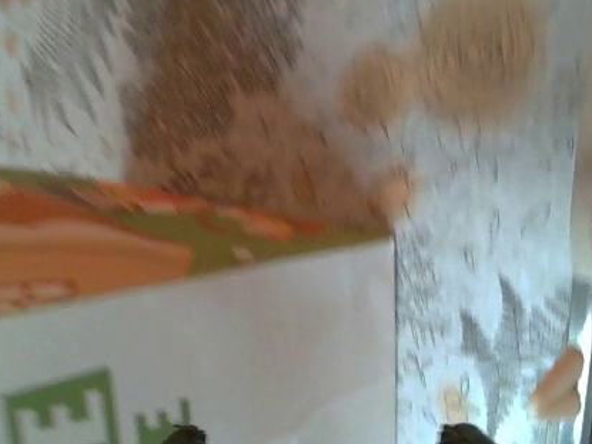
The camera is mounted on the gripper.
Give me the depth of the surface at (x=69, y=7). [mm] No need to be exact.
370
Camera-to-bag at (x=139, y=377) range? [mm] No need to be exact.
136
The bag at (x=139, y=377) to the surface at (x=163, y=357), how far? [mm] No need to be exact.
8
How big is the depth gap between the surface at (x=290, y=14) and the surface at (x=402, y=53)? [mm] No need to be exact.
36
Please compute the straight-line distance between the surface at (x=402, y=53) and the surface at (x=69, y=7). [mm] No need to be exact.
262
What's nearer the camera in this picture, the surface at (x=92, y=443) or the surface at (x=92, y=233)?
surface at (x=92, y=443)
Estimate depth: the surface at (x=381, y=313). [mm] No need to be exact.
205
